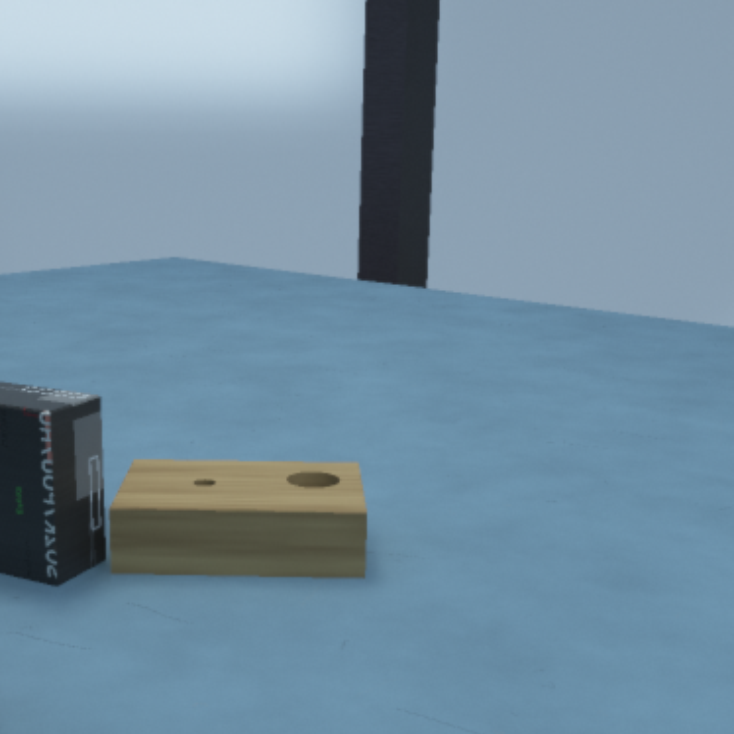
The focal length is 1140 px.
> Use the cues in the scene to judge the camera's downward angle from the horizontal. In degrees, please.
12 deg
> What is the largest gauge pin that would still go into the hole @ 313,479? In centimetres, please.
2.2 centimetres
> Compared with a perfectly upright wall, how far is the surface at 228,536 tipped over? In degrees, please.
0 deg
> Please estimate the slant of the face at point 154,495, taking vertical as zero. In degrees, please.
90 deg
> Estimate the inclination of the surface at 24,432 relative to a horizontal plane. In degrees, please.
90 deg
